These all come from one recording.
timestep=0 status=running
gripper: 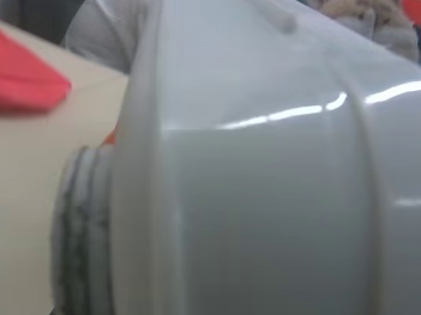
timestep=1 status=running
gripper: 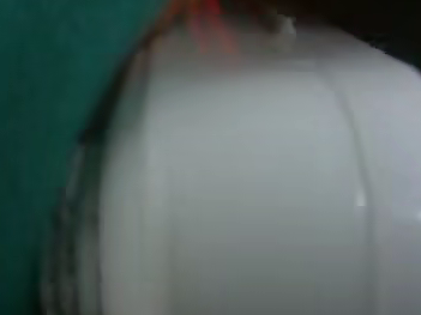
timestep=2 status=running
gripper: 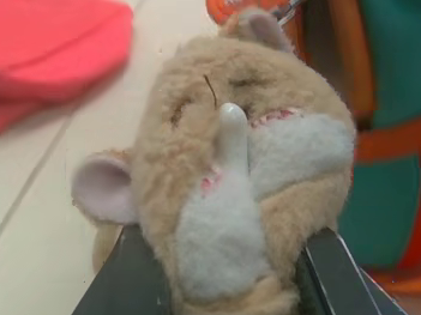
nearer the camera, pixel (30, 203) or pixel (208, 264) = pixel (208, 264)
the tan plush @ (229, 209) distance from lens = 3 inches
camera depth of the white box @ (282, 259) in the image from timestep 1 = 2 inches
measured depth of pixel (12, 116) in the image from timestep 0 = 18 inches
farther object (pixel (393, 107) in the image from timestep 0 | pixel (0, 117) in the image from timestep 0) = pixel (0, 117) in the image from timestep 0
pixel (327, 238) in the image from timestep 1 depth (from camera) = 2 inches
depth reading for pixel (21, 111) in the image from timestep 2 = 15 inches
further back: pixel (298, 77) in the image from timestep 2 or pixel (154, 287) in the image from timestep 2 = pixel (298, 77) in the image from timestep 2
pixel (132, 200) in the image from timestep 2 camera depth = 3 inches
